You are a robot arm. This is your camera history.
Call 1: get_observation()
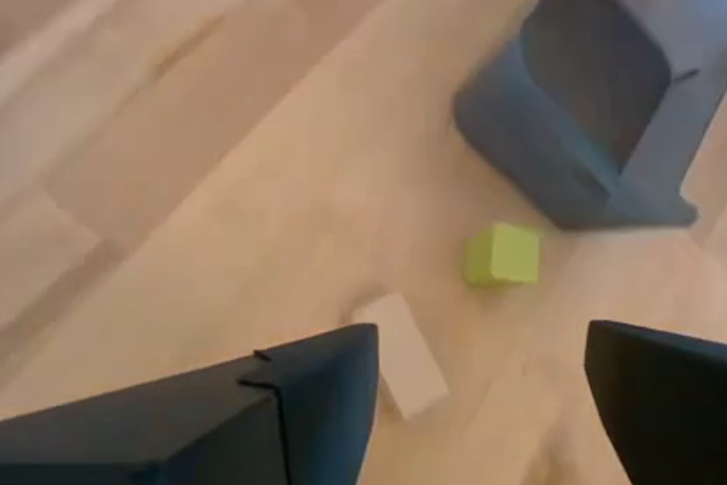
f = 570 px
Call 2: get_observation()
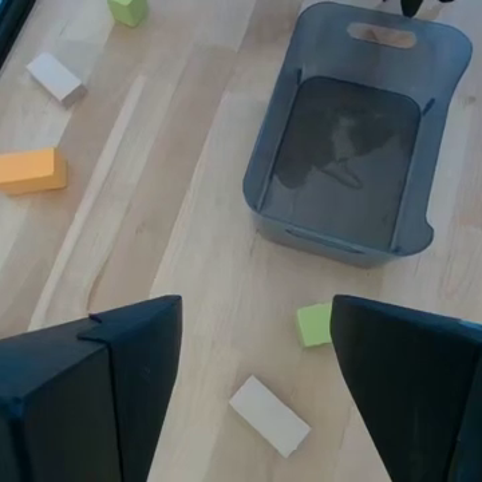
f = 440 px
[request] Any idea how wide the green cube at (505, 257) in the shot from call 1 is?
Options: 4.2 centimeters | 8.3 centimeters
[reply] 4.2 centimeters
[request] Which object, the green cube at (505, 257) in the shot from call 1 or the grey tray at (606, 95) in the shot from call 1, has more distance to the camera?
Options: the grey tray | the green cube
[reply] the grey tray
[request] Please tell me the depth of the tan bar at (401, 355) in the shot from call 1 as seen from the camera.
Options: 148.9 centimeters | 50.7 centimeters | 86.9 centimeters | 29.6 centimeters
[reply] 29.6 centimeters
